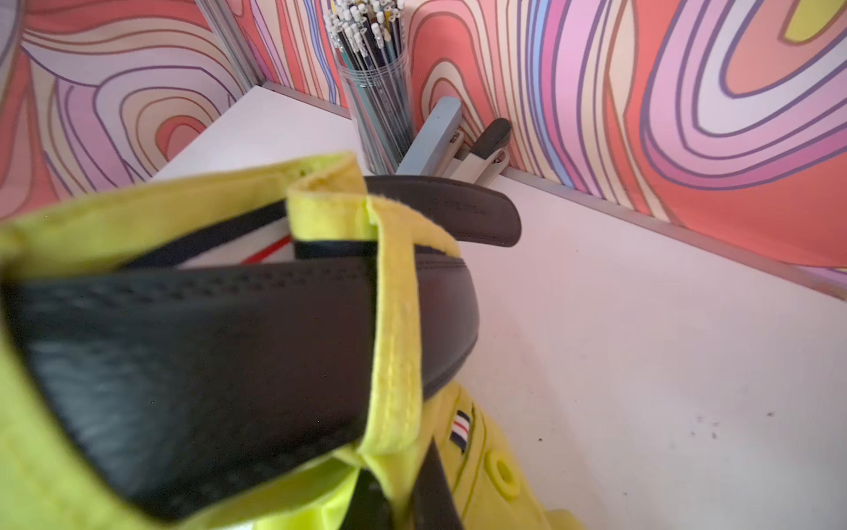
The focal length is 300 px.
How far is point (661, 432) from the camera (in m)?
0.280
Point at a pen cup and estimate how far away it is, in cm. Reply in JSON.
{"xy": [375, 89], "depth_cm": 34.4}
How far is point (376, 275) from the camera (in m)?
0.071
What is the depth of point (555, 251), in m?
0.373
